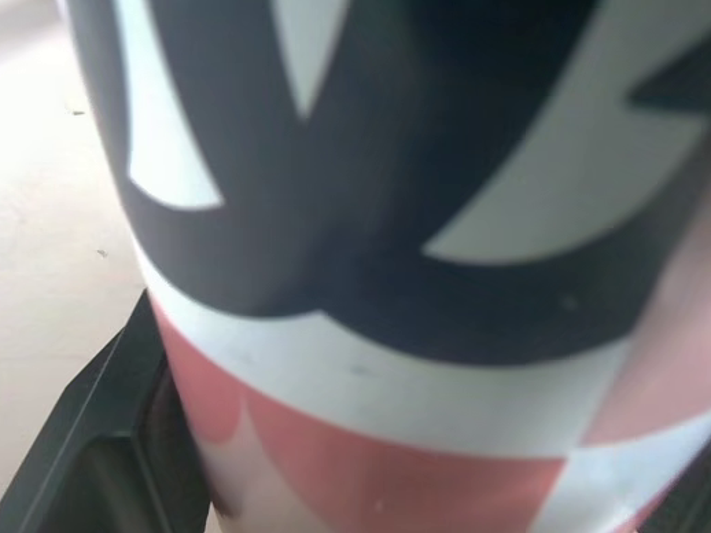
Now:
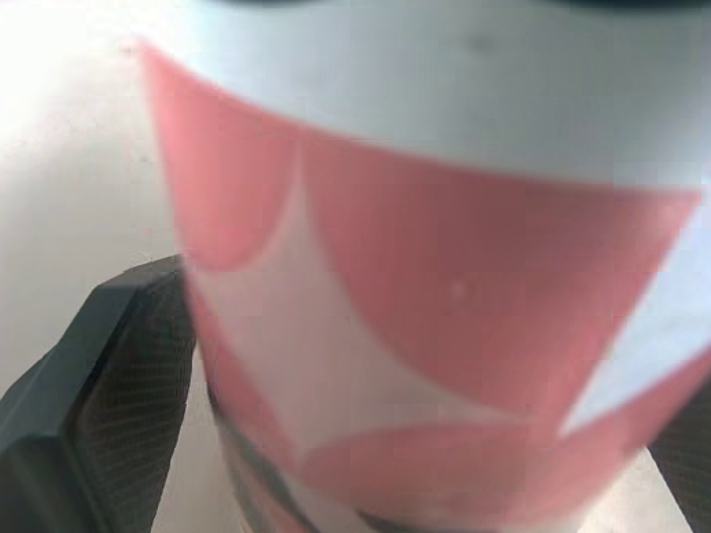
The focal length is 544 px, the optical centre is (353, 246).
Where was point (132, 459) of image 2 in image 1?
on the gripper
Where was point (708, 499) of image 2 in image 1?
on the gripper
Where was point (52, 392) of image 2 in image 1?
on the gripper
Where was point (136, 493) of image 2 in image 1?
on the gripper
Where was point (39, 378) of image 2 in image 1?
on the gripper
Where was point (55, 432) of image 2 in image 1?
on the gripper
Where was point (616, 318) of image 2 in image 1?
out of view
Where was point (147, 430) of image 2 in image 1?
on the gripper
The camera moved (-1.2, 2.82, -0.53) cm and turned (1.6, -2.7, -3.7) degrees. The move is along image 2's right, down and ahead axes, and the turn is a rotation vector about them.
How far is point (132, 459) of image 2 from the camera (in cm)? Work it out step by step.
Match in image 1: it moves with the camera, so can't triangulate
Depth ≈ 6.6 cm
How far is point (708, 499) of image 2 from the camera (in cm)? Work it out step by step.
Match in image 1: it moves with the camera, so can't triangulate
Depth ≈ 6.6 cm
